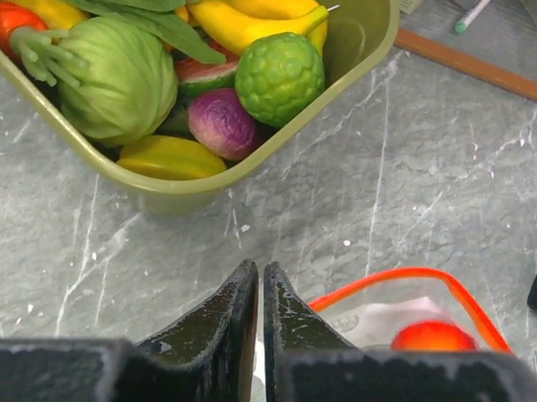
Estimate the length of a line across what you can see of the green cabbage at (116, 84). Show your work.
Actual size ≈ 9.2 cm
Edges: (116, 20), (116, 144)
Apparent size = 144 - 20 = 124 px
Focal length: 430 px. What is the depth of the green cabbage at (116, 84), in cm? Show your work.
Distance from the camera = focal length * actual size / apparent size = 430 * 9.2 / 124 = 31.9 cm
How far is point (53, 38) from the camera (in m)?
0.30
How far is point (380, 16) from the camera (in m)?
0.34
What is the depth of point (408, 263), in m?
0.48
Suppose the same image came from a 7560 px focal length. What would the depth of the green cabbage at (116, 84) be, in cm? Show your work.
Distance from the camera = focal length * actual size / apparent size = 7560 * 9.2 / 124 = 560.9 cm
